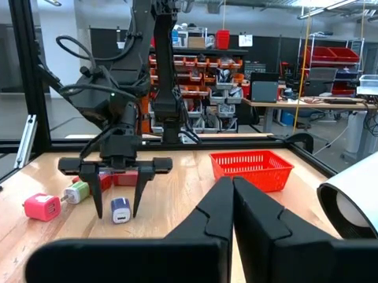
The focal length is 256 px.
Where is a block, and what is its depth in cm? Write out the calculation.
Position in the image: (120, 211)
Opposite edges: (119, 198), (122, 222)
Size in the image = √((122 − 119)² + (222 − 198)²) = 24 px
Actual size ≈ 4.2 cm
Depth = focal length × actual size / size in the image = 256 × 4.2 / 24 = 44.8 cm
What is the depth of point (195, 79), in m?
2.367
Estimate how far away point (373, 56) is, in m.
4.763
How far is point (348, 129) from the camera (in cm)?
318.5
